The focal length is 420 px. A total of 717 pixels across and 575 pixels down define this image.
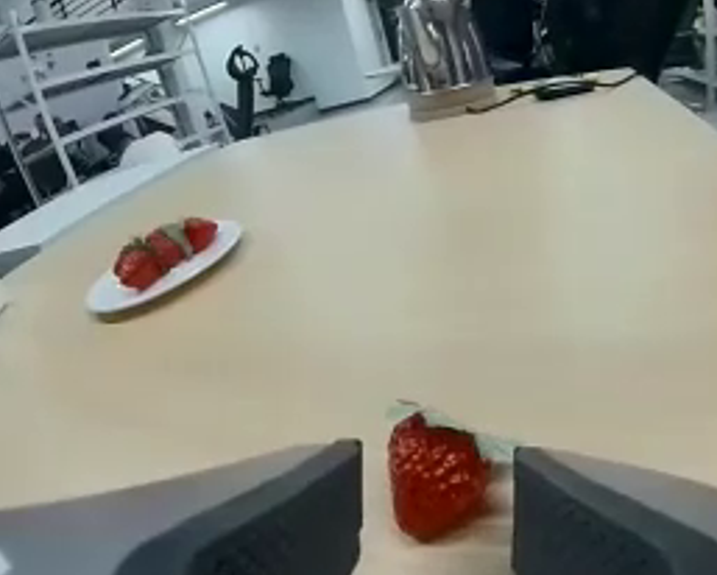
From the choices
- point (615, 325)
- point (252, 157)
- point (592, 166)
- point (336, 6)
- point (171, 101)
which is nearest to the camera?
point (615, 325)

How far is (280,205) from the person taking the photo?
45.8 centimetres

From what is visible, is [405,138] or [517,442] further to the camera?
[405,138]

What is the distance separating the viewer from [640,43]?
0.951 metres

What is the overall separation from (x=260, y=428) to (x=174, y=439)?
1.82 inches

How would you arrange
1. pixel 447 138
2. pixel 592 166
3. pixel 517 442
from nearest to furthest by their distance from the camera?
pixel 517 442 → pixel 592 166 → pixel 447 138

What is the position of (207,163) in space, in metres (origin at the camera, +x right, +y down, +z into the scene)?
(-0.348, -0.274, 0.931)

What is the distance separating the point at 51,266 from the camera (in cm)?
57.5

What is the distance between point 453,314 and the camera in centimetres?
20.5

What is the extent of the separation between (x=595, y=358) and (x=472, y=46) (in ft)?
1.936

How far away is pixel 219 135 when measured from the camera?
174.48 inches

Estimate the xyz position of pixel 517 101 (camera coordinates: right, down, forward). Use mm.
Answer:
(245, -294, 591)

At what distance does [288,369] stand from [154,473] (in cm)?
7.7

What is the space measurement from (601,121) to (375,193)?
0.274 meters

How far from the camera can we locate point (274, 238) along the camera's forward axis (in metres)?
0.375

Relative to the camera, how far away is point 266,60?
553.0cm

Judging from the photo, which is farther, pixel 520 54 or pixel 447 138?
pixel 520 54

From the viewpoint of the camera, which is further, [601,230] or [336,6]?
[336,6]

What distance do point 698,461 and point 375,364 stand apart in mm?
134

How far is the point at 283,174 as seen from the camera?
0.587 m

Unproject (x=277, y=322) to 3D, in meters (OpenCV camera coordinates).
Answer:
(-0.048, 0.021, 0.252)

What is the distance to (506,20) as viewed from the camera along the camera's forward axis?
1.578 meters
